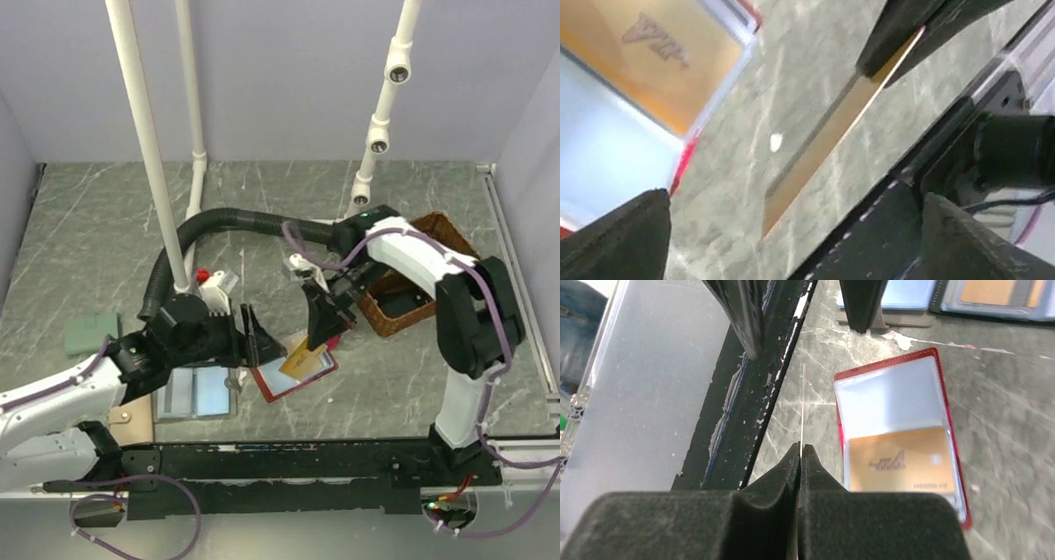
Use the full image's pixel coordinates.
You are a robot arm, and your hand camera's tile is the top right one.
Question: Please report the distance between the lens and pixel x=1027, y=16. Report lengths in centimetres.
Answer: ~57.9 cm

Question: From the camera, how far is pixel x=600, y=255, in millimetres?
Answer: ~107 mm

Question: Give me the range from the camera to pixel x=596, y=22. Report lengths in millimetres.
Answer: ~234 mm

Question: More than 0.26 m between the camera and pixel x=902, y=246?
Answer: Yep

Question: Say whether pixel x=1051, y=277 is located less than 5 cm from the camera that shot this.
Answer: Nope

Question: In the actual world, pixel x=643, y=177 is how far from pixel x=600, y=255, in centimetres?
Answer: ~14.8 cm

